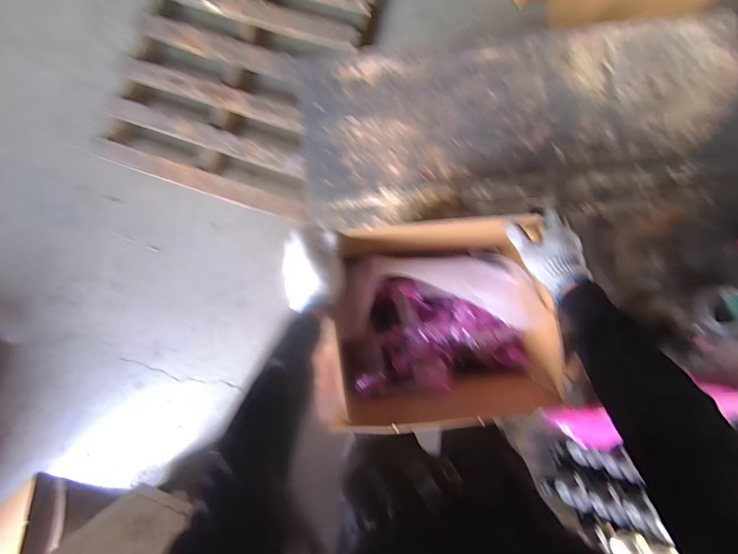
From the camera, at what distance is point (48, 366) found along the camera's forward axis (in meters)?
1.437

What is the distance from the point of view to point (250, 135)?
134.4 centimetres

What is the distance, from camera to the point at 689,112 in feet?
2.632

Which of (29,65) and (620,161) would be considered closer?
(620,161)

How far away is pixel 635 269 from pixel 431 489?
686 millimetres

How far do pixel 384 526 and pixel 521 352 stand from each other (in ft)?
1.257

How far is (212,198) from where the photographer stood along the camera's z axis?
4.389ft

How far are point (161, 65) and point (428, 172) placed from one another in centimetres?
119.8

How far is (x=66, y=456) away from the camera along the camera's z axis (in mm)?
1499

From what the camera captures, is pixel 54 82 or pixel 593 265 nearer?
pixel 593 265

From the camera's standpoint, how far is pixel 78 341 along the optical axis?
1412mm

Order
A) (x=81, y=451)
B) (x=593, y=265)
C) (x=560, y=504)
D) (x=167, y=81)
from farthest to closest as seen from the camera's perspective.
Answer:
(x=81, y=451), (x=167, y=81), (x=560, y=504), (x=593, y=265)

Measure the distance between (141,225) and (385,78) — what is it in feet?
3.772

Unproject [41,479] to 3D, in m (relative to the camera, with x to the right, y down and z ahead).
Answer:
(-1.387, 0.858, 1.450)

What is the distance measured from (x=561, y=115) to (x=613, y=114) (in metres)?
0.118

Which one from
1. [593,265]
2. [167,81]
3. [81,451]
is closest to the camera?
[593,265]

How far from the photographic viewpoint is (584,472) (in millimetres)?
1055

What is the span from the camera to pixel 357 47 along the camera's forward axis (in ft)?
4.173

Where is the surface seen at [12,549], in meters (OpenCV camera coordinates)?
(-1.422, 1.086, 1.367)

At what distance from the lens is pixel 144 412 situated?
1.518 metres

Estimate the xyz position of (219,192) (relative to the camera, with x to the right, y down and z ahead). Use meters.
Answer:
(-0.584, -0.328, 1.339)

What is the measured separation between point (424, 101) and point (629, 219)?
1.855 ft

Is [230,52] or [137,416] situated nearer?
[230,52]
